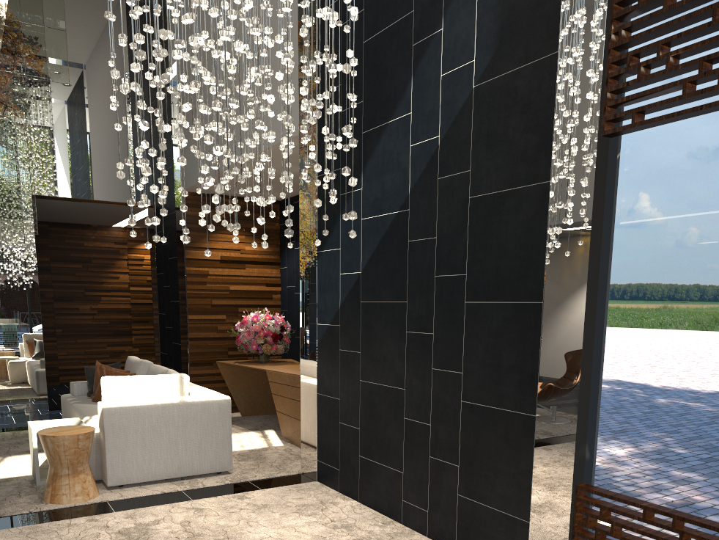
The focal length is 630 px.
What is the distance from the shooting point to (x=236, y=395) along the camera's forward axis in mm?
7990

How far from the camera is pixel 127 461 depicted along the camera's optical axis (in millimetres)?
4754

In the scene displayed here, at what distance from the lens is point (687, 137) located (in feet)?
8.45

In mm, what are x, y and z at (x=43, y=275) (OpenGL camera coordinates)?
(-5434, -106, -11127)

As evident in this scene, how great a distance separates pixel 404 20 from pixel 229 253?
4.77 meters

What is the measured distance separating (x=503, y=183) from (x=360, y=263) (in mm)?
1407

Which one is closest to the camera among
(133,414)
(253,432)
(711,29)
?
(711,29)

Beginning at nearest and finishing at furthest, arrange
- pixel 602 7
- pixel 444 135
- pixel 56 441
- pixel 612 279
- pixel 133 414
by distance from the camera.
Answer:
pixel 612 279, pixel 602 7, pixel 444 135, pixel 56 441, pixel 133 414

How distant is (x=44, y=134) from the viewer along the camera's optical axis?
28.4ft

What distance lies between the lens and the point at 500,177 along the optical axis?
3423 millimetres

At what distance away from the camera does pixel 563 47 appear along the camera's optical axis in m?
3.15

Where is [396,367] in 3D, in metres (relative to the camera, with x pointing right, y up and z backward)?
(0.24, -0.63, -4.13)

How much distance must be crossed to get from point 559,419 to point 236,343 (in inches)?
212

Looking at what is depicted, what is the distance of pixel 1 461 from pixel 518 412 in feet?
15.9

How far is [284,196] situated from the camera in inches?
148

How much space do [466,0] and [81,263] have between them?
9542 mm

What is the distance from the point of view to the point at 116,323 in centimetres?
1168

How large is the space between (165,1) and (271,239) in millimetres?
3000

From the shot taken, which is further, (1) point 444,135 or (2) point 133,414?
(2) point 133,414

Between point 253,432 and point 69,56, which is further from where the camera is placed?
point 69,56

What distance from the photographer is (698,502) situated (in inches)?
92.0

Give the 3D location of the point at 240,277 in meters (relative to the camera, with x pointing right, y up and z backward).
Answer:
(-1.56, -0.11, -8.46)

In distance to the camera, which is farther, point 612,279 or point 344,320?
point 344,320
